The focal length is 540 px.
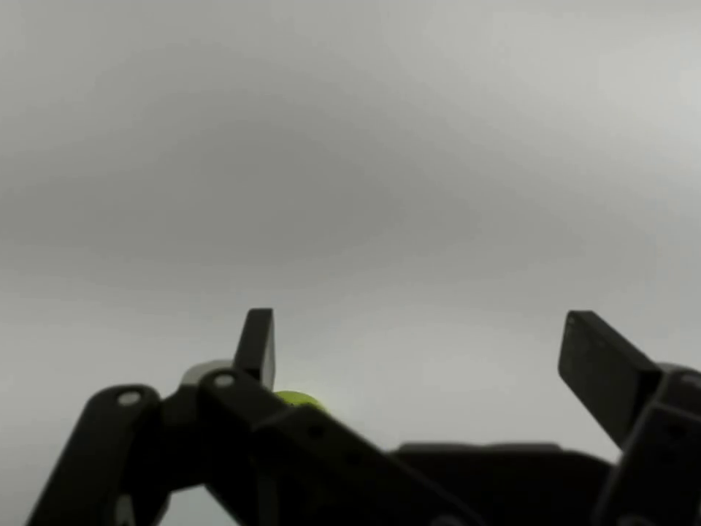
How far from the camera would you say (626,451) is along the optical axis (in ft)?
0.298

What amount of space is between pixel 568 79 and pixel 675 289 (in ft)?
0.751

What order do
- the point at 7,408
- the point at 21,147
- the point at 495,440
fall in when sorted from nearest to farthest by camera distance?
the point at 21,147 < the point at 7,408 < the point at 495,440

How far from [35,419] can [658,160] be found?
59.5cm

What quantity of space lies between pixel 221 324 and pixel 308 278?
8.9 centimetres

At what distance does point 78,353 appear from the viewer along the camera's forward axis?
1.536 ft

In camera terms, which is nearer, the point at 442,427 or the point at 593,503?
the point at 593,503

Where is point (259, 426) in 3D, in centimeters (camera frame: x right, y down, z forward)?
(-1.6, 2.9, 9.4)

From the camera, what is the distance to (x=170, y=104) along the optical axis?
1.254ft

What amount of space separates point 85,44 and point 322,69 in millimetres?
164

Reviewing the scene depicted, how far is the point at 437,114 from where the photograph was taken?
407 mm

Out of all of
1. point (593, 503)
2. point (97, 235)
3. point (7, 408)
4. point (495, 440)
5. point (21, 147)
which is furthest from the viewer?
point (495, 440)

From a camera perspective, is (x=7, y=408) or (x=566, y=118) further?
(x=7, y=408)

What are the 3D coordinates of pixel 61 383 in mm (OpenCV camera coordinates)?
(-267, 112, 481)

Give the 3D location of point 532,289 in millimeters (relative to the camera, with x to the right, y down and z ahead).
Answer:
(161, 24, 486)

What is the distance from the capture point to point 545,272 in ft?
1.574

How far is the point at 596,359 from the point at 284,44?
310 mm

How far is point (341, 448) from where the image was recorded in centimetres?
8.8

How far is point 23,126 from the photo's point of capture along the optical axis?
378 mm

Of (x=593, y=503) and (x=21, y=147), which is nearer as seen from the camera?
(x=593, y=503)

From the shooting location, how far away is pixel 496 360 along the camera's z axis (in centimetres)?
51.9

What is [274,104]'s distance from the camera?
1.280 ft

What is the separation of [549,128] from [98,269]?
14.86 inches
